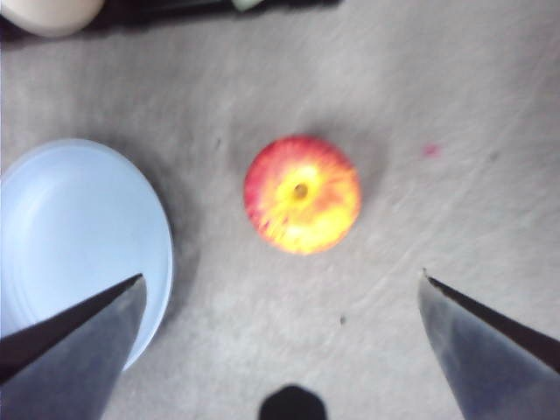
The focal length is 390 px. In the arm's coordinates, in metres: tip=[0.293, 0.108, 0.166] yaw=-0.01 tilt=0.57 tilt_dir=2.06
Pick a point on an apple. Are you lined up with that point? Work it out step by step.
Apple: at (301, 194)
Spot straight below the gripper: (348, 270)
Error right in the picture ~ -0.019 m
Error up in the picture ~ 0.046 m
Picture right, in the arm's axes = (cos(yaw), sin(yaw)) = (cos(-0.01), sin(-0.01)) = (1.000, -0.010)
Picture up, in the arm's axes = (-sin(yaw), cos(yaw)) = (0.010, 1.000)
Move = error right * picture right + error up * picture up = -0.019 * (1.000, -0.010) + 0.046 * (0.010, 1.000) = (-0.019, 0.046) m
Target = tip + move = (0.293, 0.108) + (-0.019, 0.046) = (0.274, 0.154) m
Length of the move = sqrt((-0.019)**2 + 0.046**2) = 0.050 m
Lined up (within 0.02 m)? 0.050 >= 0.02, so no
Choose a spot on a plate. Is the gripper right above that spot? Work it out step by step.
Plate: at (79, 236)
Spot straight below the gripper: (348, 270)
Error right in the picture ~ -0.240 m
Error up in the picture ~ 0.024 m
Picture right, in the arm's axes = (cos(yaw), sin(yaw)) = (cos(-0.01), sin(-0.01)) = (1.000, -0.010)
Picture up, in the arm's axes = (-sin(yaw), cos(yaw)) = (0.010, 1.000)
Move = error right * picture right + error up * picture up = -0.240 * (1.000, -0.010) + 0.024 * (0.010, 1.000) = (-0.240, 0.026) m
Target = tip + move = (0.293, 0.108) + (-0.240, 0.026) = (0.053, 0.134) m
Length of the move = sqrt((-0.240)**2 + 0.026**2) = 0.241 m
Lined up (within 0.02 m)? 0.241 >= 0.02, so no
